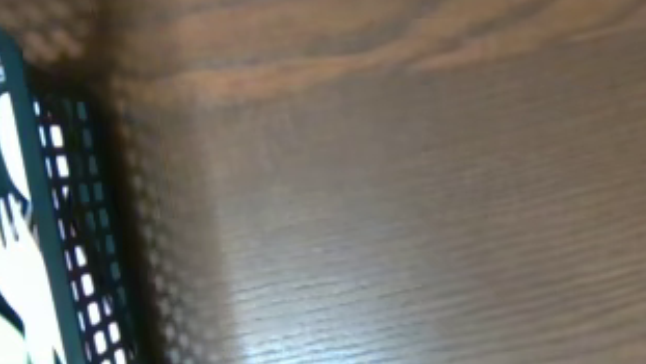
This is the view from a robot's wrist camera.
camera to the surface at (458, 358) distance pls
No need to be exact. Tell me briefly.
The depth of the surface at (458, 358) is 32 cm.

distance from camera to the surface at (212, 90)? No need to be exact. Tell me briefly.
The camera depth at the surface at (212, 90) is 33 cm.

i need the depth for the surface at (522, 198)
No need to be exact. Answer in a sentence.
From the viewpoint of this photo, the surface at (522, 198) is 31 cm away.

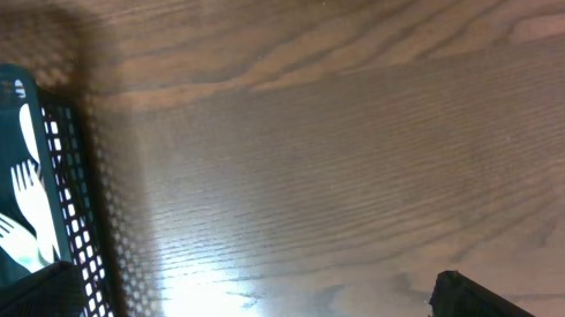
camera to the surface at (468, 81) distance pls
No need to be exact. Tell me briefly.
The depth of the surface at (468, 81) is 33 cm.

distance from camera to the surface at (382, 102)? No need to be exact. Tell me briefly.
The camera depth at the surface at (382, 102) is 32 cm.

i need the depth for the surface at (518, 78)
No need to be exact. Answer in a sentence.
From the viewpoint of this photo, the surface at (518, 78) is 33 cm away.

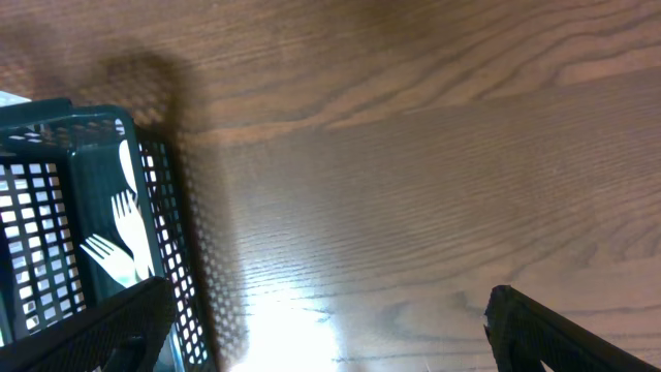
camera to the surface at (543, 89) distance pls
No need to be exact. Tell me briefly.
The depth of the surface at (543, 89) is 31 cm.

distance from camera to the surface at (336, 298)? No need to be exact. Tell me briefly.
The camera depth at the surface at (336, 298) is 33 cm.

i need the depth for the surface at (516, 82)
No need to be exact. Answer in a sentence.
From the viewpoint of this photo, the surface at (516, 82) is 31 cm away.

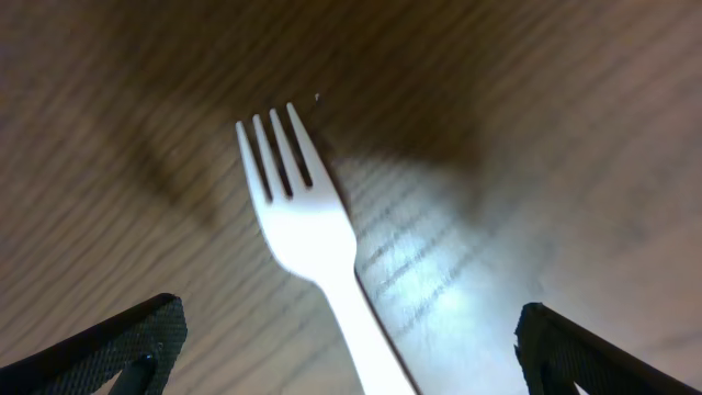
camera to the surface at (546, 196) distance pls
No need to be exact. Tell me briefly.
The depth of the surface at (546, 196) is 11 cm.

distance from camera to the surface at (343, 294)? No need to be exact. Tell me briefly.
The camera depth at the surface at (343, 294) is 12 cm.

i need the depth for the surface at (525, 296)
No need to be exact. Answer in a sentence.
From the viewpoint of this photo, the surface at (525, 296) is 12 cm away.

